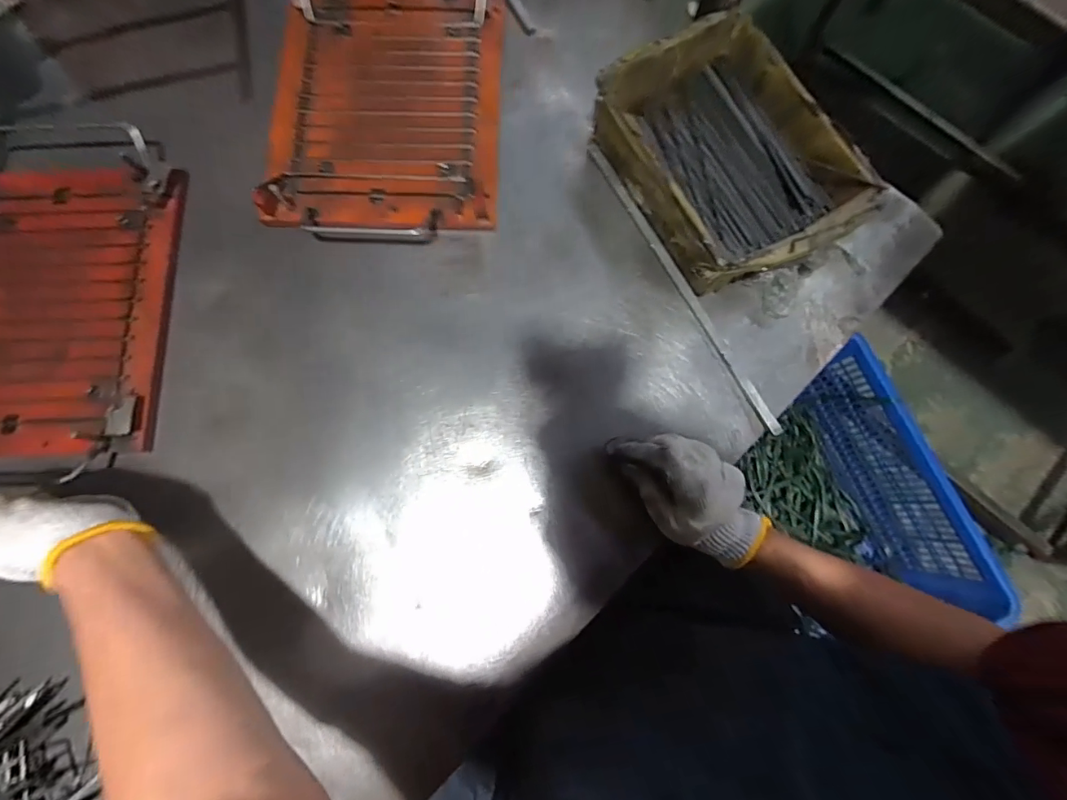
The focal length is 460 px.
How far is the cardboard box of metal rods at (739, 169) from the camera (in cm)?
46.8
